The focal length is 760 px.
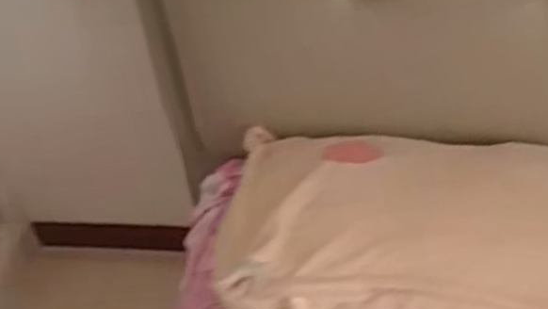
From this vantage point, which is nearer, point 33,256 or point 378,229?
point 378,229

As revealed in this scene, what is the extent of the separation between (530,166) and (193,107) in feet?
4.060

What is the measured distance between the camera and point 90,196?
250.5 cm

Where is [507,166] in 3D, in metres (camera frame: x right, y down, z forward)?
(0.342, 0.016, 1.078)

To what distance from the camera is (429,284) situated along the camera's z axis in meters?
0.930

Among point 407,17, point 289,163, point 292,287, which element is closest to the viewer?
point 292,287

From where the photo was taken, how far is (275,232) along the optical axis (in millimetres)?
1002

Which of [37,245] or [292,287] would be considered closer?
[292,287]

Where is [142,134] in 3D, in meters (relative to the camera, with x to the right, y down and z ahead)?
(-0.378, -0.056, 2.279)

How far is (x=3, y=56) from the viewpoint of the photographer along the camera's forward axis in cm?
207.6

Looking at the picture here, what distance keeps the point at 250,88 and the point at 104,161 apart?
23.12 inches

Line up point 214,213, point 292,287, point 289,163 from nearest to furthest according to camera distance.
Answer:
point 292,287
point 289,163
point 214,213

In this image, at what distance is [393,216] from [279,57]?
106.0 cm

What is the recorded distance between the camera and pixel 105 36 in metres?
1.981

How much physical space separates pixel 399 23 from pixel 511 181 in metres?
0.869

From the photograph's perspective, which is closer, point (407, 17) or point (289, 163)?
point (289, 163)

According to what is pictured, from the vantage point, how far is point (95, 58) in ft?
6.757

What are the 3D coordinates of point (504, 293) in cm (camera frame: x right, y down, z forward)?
(29.2, 17.6, 92.4)

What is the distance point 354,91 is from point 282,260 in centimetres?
111.2

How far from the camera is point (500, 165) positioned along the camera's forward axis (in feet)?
3.536

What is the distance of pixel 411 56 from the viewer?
190.1 cm

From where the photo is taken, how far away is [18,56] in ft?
6.793

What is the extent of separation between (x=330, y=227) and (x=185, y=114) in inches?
49.15
